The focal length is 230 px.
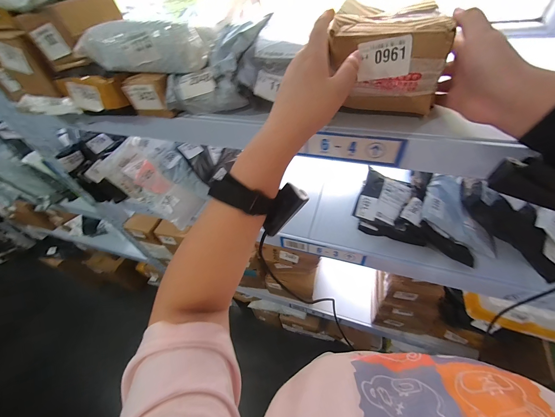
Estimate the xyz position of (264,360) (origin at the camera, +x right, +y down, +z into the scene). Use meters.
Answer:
(-0.091, 1.078, 1.670)

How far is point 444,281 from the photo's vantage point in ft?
1.690

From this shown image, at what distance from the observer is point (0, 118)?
60.9cm

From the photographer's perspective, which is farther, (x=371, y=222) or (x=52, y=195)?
(x=52, y=195)

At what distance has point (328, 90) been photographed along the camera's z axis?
23.8cm

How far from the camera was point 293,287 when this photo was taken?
2.864ft

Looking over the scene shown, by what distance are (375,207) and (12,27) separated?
73.9cm

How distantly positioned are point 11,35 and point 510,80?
69.0 centimetres

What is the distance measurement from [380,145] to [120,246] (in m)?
1.390

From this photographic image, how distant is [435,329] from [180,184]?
940 mm

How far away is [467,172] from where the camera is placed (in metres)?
0.311

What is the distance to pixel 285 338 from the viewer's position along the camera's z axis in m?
1.652

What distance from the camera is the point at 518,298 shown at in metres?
0.473

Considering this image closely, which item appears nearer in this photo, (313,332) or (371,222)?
(371,222)

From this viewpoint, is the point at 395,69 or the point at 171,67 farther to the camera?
the point at 171,67

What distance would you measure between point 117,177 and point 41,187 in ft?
1.662

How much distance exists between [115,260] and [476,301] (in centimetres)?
180.1

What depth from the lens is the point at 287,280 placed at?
34.16 inches

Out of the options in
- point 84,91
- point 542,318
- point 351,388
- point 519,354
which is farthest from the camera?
point 519,354

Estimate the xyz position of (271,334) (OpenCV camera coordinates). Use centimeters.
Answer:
(-4.5, 89.0, 165.9)

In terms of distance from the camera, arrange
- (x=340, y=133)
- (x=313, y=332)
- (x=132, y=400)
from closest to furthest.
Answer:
1. (x=132, y=400)
2. (x=340, y=133)
3. (x=313, y=332)

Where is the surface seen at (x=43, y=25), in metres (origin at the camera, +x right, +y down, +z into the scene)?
(-0.364, -0.284, 0.364)

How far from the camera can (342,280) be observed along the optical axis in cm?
99.1
